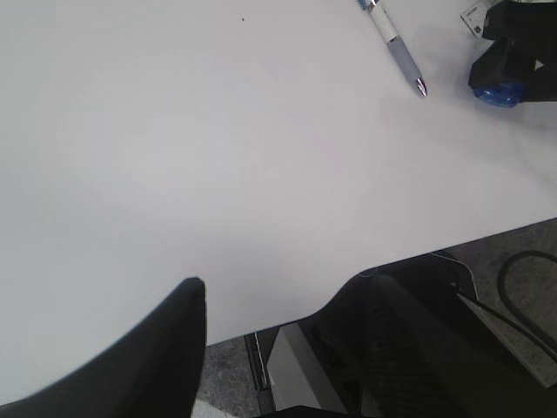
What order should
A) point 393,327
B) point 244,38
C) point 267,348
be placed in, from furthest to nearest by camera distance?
point 267,348, point 244,38, point 393,327

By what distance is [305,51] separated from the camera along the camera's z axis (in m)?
0.361

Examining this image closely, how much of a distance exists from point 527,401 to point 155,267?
1.006ft

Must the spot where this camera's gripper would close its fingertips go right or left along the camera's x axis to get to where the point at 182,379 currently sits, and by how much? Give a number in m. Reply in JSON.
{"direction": "left", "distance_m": 0.024}

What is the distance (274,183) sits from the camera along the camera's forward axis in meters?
0.353

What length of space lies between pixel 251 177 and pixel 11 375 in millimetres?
234

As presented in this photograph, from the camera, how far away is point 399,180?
1.204 ft

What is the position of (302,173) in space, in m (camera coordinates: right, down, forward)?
(0.019, -0.018, 0.356)

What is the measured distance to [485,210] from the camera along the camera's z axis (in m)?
0.376

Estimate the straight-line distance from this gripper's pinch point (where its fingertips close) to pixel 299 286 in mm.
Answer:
237

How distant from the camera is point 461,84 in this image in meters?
0.377

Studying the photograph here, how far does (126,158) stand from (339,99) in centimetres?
18.1

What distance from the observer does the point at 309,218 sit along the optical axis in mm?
356

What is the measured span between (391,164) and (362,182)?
30 mm

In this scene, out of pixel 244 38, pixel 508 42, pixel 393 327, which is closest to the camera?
pixel 393 327

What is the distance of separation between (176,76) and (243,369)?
92.8 centimetres

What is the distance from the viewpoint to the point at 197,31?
350 millimetres

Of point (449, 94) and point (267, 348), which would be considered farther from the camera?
point (267, 348)

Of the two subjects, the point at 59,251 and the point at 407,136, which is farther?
the point at 407,136

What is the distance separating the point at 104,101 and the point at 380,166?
23.0cm

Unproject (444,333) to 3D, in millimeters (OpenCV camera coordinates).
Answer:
(34, 28, 88)

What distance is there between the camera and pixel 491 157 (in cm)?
37.8

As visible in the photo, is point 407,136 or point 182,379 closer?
point 182,379

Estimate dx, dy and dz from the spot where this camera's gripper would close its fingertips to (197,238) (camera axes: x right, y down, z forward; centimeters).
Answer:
(-6.7, 0.3, 22.3)

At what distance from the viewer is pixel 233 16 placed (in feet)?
1.164

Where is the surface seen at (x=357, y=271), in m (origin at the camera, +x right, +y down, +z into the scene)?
(0.066, 0.064, 0.361)

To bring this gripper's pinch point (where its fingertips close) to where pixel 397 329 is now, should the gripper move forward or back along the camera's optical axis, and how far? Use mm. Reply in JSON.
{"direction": "back", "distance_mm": 27}
